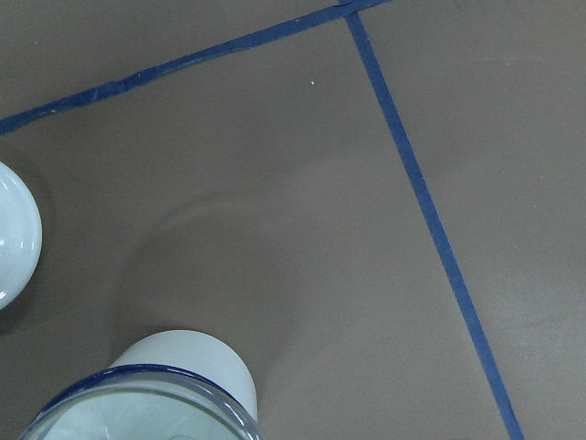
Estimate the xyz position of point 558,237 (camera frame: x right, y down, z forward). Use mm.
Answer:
(185, 11, 295)

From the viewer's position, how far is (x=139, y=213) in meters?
0.273

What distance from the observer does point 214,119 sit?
0.279m

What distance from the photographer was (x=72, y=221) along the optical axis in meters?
0.269

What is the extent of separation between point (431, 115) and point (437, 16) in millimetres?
70

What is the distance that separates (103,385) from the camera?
0.168m

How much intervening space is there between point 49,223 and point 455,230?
0.870 feet

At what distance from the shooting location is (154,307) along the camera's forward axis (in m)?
0.272

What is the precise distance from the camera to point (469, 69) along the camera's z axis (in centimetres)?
29.5

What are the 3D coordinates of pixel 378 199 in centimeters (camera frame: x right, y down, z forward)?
(5.8, -1.5, 28.6)

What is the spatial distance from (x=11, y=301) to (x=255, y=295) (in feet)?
0.489

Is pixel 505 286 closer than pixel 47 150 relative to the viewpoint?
No

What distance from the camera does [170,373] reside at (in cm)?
17.8

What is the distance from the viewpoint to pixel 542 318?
29.2 centimetres

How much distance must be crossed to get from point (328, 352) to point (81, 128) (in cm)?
21.5

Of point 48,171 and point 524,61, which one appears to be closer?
point 48,171

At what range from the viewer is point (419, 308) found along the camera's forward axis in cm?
28.6

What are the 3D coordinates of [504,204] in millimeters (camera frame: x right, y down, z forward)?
(146, -12, 293)

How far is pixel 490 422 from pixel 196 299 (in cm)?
21.4

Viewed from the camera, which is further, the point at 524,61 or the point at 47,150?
the point at 524,61

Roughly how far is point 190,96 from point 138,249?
105 millimetres
